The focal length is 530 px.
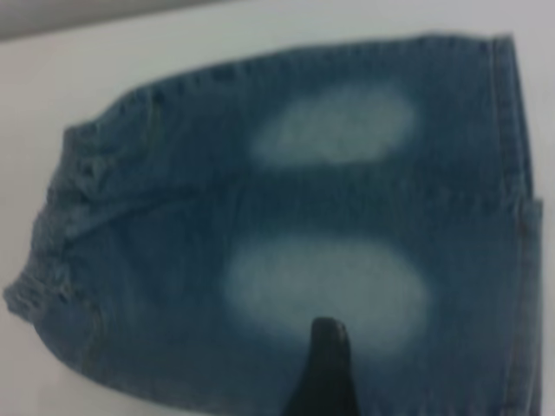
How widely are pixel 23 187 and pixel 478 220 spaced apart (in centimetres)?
53.3

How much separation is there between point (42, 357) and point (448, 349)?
39.1 centimetres

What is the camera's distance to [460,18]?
55.7cm

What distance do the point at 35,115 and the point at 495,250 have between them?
1.968 ft

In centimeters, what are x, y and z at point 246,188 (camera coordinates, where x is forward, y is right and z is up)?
(53.6, -2.7, 2.5)

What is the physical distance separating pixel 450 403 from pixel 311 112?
0.306 metres

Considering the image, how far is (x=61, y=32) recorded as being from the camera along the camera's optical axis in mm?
785

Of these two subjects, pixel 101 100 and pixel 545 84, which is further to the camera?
pixel 101 100

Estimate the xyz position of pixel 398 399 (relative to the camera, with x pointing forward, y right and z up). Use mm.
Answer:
(411, 97, -145)

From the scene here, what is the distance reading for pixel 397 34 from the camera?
577 mm

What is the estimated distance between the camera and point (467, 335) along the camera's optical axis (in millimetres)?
415

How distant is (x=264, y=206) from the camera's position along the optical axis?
51.6 centimetres

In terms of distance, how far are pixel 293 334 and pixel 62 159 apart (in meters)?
0.374

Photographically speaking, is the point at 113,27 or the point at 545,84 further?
the point at 113,27

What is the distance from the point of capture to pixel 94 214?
1.923ft

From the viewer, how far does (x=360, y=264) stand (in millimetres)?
460

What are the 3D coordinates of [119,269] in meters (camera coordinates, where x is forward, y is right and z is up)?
(0.548, -0.159, -0.059)

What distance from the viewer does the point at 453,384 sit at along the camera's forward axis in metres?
0.405

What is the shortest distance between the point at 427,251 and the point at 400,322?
0.214 feet

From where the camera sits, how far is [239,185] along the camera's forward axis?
1.779ft
